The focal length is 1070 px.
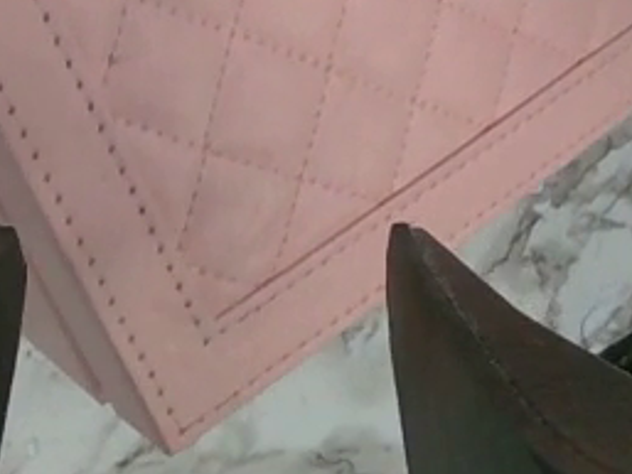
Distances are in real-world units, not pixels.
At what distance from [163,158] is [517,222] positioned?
0.24 metres

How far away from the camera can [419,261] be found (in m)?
0.13

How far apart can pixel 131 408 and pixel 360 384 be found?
0.580 ft

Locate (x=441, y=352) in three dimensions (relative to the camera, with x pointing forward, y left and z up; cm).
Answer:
(10.5, -1.2, -1.1)

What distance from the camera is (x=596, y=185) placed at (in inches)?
17.31

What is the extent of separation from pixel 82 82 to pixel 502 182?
0.11 meters

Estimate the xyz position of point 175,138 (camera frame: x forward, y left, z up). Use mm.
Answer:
(207, 28, 19)

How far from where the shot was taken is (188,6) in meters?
0.20

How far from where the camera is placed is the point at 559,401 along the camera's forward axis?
0.09 meters

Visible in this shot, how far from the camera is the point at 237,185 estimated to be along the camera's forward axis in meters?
0.22

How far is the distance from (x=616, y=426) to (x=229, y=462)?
29.5 cm

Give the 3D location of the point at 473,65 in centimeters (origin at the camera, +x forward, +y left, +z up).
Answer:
(24.6, -3.6, 4.0)

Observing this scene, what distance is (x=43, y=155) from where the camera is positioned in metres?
0.19

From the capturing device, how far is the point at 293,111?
0.726 feet

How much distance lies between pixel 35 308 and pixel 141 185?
0.186ft

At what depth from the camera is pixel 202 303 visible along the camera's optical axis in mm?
216

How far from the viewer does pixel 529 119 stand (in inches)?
10.07
